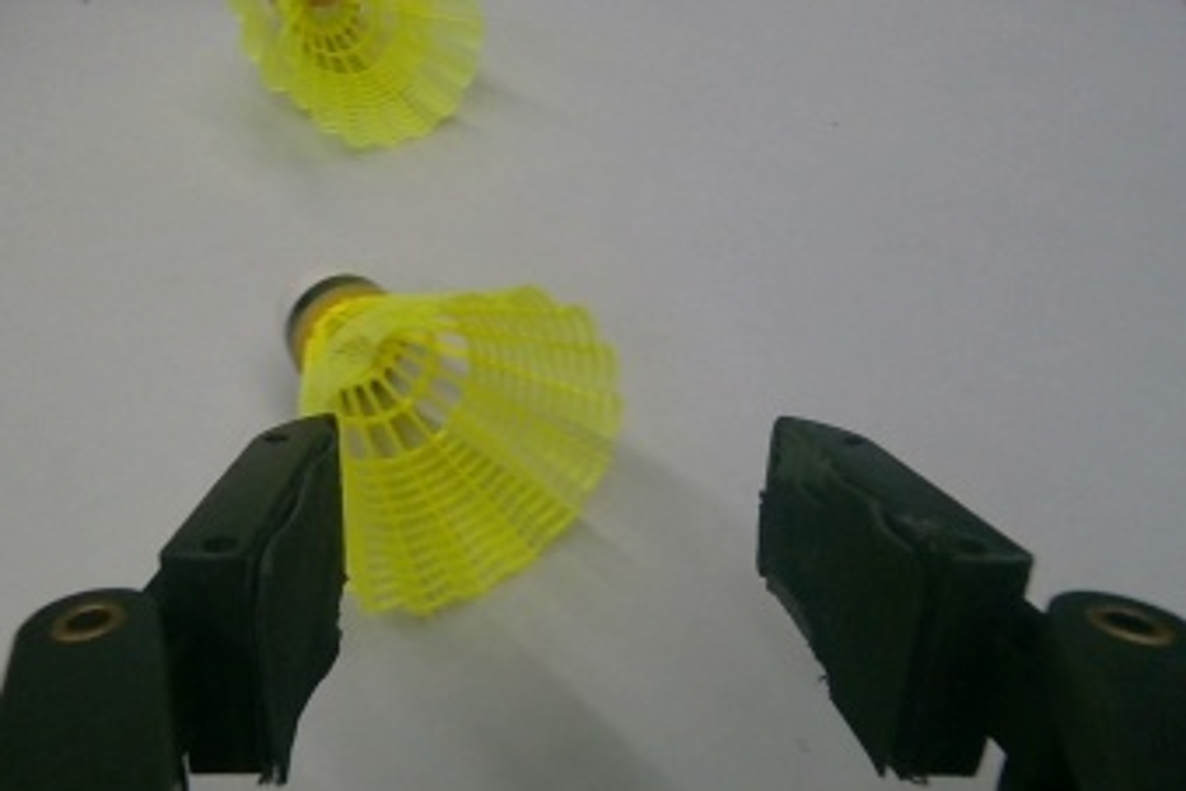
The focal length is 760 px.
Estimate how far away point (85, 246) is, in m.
0.217
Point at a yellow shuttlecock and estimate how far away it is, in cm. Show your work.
Location: (372, 61)
Endpoints: (264, 73), (474, 73)
Size in the image = 474 - 264 = 210 px
Real size ≈ 6.8 cm
Distance = focal length · real size / size in the image = 760 · 6.8 / 210 = 24.6 cm
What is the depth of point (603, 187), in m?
0.229
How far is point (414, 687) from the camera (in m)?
0.139
